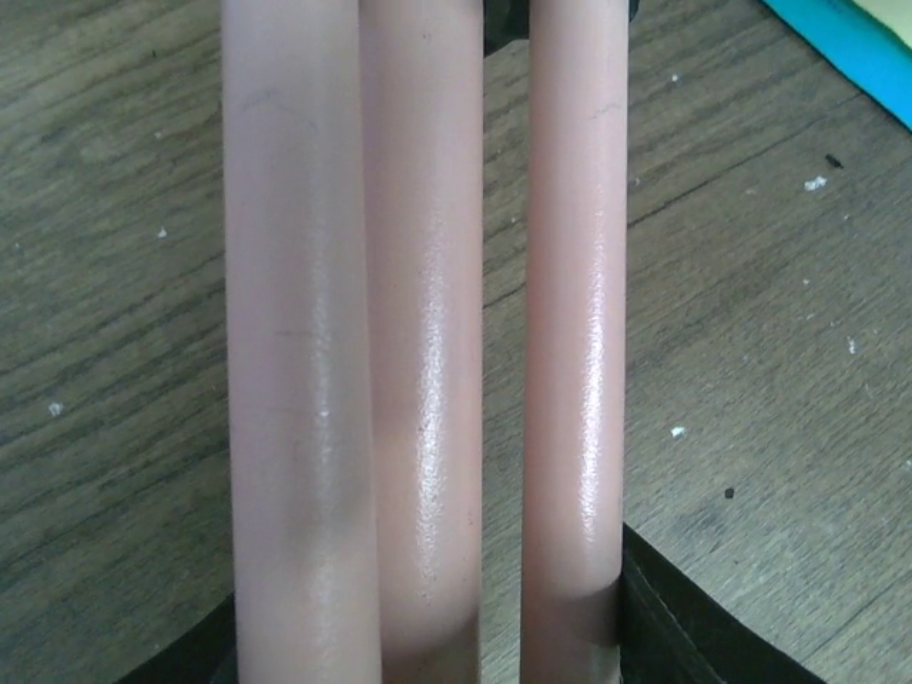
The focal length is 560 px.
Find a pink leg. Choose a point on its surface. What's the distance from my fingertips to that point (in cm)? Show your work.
Where the fingertips would meet: pixel (465, 550), depth: about 9.5 cm
Pink leg: pixel (577, 171), depth: about 6.6 cm
Ahead = object depth - fingertip depth = 6.6 - 9.5 = -2.9 cm
Right of the fingertips: about 1.3 cm
Down from the fingertips: about -5.5 cm
Distance = sqrt(ahead^2 + right^2 + down^2) = sqrt((-2.9)^2 + 1.3^2 + (-5.5)^2) = 6.4 cm
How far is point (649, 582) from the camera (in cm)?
6.8
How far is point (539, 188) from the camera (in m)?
0.068
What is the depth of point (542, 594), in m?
0.069
